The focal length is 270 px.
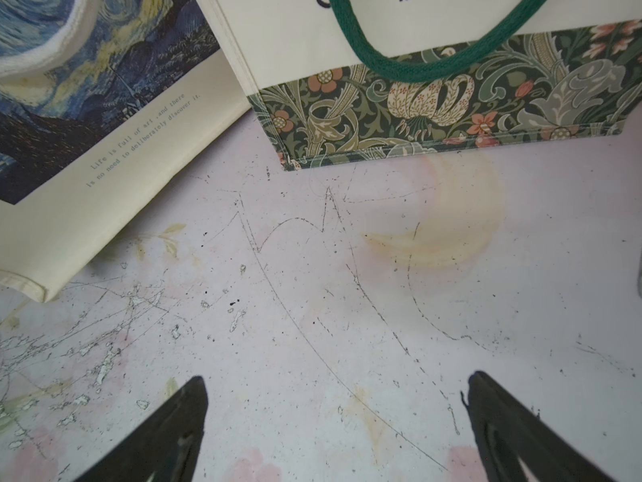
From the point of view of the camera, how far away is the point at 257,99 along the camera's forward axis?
240 millimetres

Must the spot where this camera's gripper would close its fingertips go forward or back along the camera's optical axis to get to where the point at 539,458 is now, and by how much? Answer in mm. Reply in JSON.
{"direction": "back", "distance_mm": 34}

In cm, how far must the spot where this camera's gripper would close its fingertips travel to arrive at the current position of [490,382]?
5.1

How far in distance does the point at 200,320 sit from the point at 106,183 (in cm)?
17.7

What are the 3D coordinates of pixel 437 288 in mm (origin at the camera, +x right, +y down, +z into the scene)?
(105, 39, 237)

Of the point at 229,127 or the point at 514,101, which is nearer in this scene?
the point at 514,101

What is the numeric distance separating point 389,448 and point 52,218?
1.221 ft

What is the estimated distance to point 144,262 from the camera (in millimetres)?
321

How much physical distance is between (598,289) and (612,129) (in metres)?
0.148

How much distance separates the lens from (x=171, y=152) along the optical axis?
0.336 metres

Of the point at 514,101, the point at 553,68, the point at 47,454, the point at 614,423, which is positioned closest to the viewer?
the point at 614,423

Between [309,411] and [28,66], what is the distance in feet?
1.183

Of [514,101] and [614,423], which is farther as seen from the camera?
[514,101]

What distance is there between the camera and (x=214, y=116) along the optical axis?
352 mm

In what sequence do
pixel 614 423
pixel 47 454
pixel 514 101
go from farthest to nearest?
1. pixel 47 454
2. pixel 514 101
3. pixel 614 423

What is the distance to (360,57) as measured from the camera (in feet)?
0.591

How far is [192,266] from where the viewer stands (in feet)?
0.997

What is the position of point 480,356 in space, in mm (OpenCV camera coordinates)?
(129, 87, 213)

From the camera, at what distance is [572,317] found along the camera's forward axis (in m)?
0.206

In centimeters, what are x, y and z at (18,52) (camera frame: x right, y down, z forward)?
(-24.5, -14.3, 22.8)

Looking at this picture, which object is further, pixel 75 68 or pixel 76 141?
pixel 76 141

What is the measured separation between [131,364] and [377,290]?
25.6cm

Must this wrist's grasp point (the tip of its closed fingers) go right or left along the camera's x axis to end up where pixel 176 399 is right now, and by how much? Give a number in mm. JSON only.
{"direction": "left", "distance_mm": 49}

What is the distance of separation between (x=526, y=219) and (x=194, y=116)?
1.249ft

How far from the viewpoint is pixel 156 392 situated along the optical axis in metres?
0.267

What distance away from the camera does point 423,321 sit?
0.231 meters

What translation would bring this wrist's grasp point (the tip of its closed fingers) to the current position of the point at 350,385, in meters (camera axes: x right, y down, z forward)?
(0.020, 0.065, 0.133)
